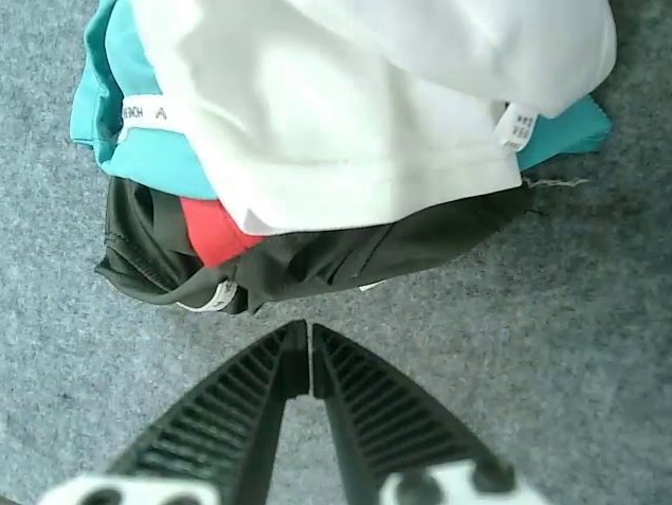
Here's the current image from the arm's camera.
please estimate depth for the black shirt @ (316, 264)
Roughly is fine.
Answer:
205 millimeters or so.
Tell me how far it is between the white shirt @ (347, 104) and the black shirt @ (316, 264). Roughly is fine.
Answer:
Straight line: 99 millimeters.
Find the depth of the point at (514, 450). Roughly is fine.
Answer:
The point at (514, 450) sits about 212 millimeters away.
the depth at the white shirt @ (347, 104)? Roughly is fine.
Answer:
116 millimeters, roughly.
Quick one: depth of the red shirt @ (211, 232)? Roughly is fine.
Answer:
The camera is 127 millimeters from the red shirt @ (211, 232).
